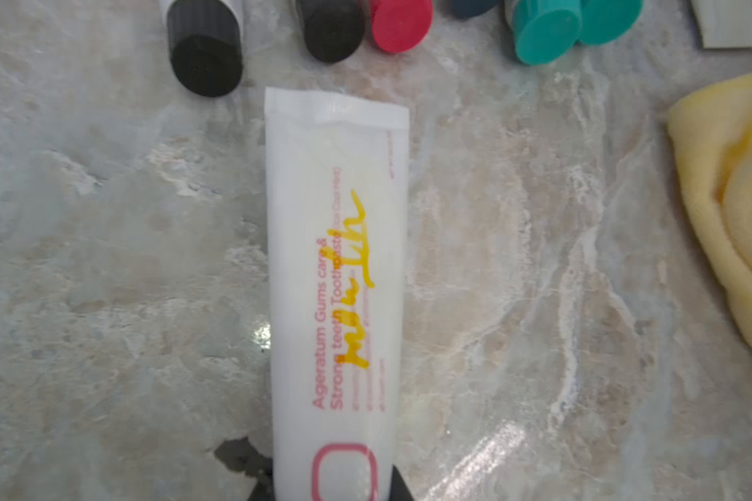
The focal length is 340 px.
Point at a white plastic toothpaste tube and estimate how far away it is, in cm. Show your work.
Location: (336, 138)
Endpoints: (272, 336), (401, 336)
Apparent size = 401 - 272 = 129 px
Real size ≈ 3.0 cm
Distance = focal length * real size / apparent size = 340 * 3.0 / 129 = 7.9 cm
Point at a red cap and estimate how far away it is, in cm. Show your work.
Location: (401, 5)
Endpoints: (371, 15), (432, 9)
Apparent size = sqrt((432 - 371)^2 + (15 - 9)^2) = 61 px
Real size ≈ 2.6 cm
Distance = focal length * real size / apparent size = 340 * 2.6 / 61 = 14.5 cm
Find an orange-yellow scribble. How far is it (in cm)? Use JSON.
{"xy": [350, 234], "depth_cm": 7.8}
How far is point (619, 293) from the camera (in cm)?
15.7
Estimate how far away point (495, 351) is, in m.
0.143
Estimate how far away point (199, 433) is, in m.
0.123
